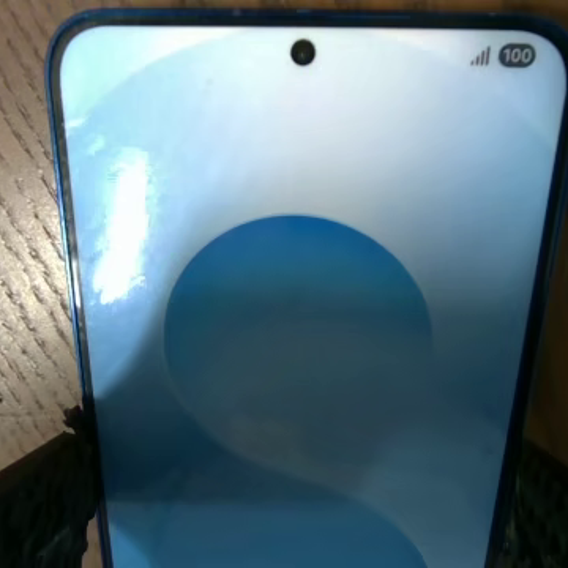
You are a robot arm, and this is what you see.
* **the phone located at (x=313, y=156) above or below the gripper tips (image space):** above
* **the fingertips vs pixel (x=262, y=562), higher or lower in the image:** higher
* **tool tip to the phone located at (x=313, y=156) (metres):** 0.056
